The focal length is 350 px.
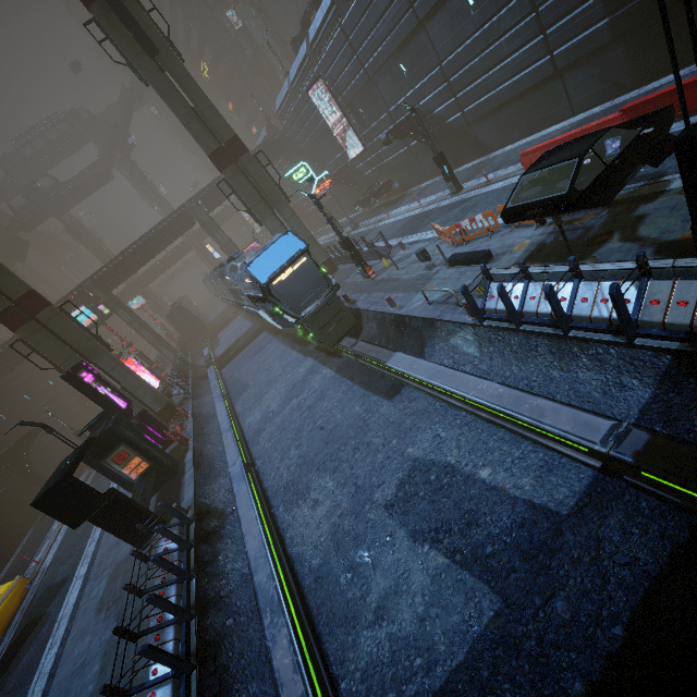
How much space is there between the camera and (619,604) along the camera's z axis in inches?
188

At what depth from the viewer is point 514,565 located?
5887 mm

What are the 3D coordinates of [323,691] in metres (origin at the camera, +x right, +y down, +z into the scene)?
(-0.43, 5.97, 6.08)

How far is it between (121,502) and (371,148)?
31018mm

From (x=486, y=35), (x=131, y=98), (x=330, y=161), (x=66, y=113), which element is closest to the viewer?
(x=486, y=35)

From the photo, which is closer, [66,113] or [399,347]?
[399,347]

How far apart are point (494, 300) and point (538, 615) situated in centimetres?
668

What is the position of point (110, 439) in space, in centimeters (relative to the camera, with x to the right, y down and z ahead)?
(-962, 368, 1409)

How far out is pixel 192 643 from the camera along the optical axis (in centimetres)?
749

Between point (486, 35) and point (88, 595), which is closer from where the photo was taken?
point (88, 595)

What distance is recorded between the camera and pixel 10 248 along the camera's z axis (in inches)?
2320

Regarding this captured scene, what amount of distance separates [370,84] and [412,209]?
403 inches

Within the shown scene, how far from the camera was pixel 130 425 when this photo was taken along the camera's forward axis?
600 inches

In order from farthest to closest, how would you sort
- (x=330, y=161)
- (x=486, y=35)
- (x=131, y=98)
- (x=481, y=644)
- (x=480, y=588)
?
1. (x=131, y=98)
2. (x=330, y=161)
3. (x=486, y=35)
4. (x=480, y=588)
5. (x=481, y=644)

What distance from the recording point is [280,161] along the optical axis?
45312 mm

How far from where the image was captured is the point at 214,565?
32.0ft

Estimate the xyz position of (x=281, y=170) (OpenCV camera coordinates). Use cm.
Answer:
(-912, -2425, 4747)

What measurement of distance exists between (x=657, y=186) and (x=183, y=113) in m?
22.1

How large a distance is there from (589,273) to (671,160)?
5.97m

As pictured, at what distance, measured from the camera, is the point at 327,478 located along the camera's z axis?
10.6 meters

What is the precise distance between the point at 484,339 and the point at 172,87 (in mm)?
21612

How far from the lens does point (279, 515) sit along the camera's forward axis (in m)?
10.7

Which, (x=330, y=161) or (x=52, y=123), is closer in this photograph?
(x=330, y=161)
